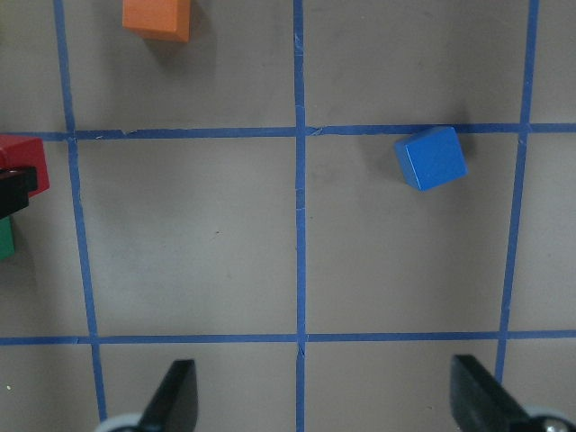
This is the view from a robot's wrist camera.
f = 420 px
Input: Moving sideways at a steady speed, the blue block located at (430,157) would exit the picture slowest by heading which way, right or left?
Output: left
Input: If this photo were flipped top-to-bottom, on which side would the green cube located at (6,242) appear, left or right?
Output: left
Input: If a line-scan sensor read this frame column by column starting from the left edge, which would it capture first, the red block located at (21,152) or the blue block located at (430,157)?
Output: the red block
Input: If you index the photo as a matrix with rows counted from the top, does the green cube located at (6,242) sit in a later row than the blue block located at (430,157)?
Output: yes
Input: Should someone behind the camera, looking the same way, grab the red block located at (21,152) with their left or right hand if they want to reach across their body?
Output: right
